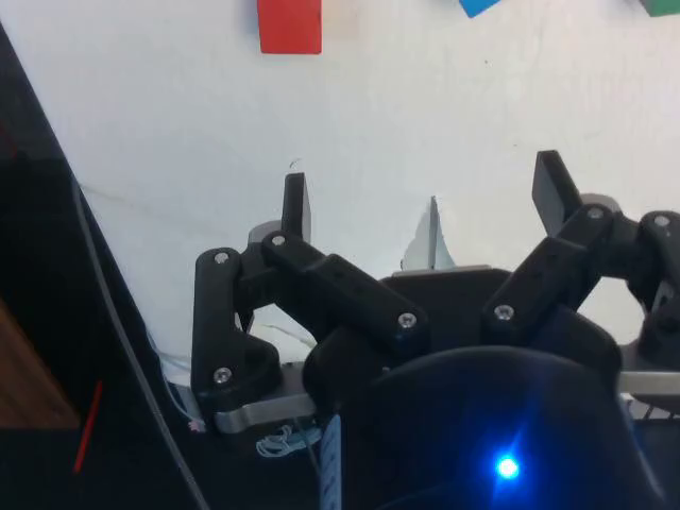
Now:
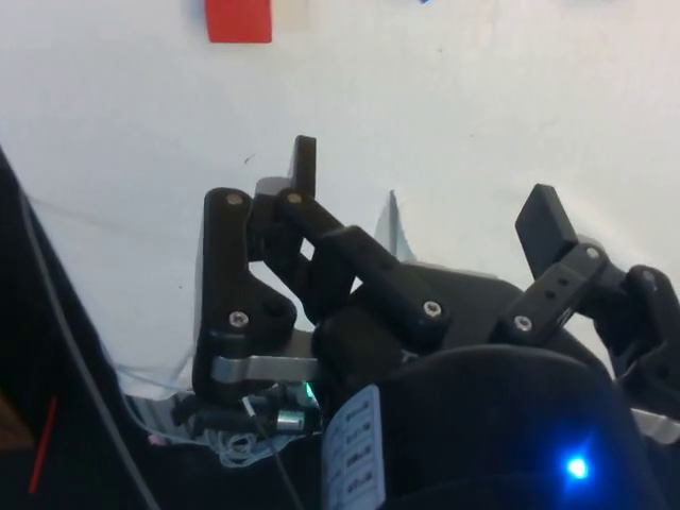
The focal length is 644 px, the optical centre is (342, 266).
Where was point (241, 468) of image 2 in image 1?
[277, 457]
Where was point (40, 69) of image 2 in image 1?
[100, 74]
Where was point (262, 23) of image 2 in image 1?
[313, 35]
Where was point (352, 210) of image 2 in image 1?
[392, 215]
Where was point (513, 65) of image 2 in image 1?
[559, 77]
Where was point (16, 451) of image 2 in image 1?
[63, 430]
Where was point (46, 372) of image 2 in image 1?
[93, 356]
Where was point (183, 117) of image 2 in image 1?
[232, 122]
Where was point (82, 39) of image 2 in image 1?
[140, 47]
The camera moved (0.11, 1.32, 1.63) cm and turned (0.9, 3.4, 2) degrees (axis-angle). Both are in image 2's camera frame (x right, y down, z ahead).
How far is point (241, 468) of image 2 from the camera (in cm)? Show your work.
In image 1: (277, 457)
Lens distortion: small
With the camera's turn undone = (277, 457) rotated by (-0.9, -3.4, -2) degrees = (245, 472)
Disparity in x = 245 - 241 = 4 px, too small to triangulate
Depth ≈ 107.1 cm
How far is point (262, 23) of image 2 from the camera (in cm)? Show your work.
In image 1: (313, 35)
Lens distortion: small
With the camera's turn undone = (313, 35) rotated by (-0.9, -3.4, -2) degrees = (267, 47)
Disparity in y = 47 - 23 = 24 px
Pixels from centre = 47 - 266 = -219 px
Depth = (focal length × move down - pixels from centre × move ahead) / disparity = (644 × 1.32 - (-219) × 1.63) / 24 = (850.08 - (-356.97)) / 24 = 1207.05 / 24 = 50.3 cm
